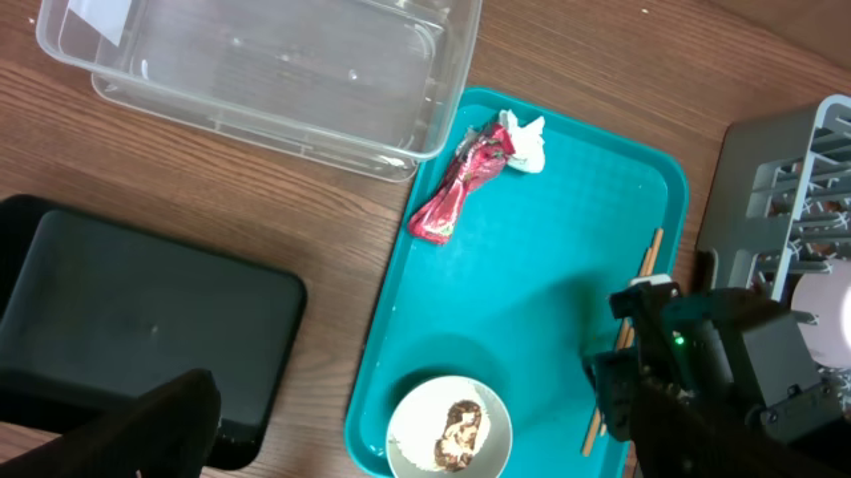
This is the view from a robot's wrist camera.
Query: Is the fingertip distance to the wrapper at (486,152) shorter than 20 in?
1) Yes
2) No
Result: 1
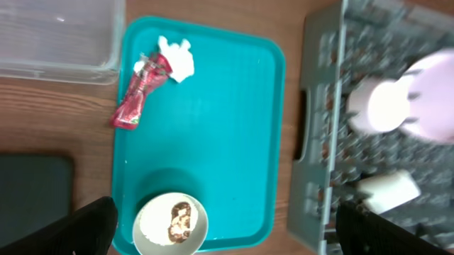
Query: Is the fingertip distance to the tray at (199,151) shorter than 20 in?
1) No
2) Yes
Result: 2
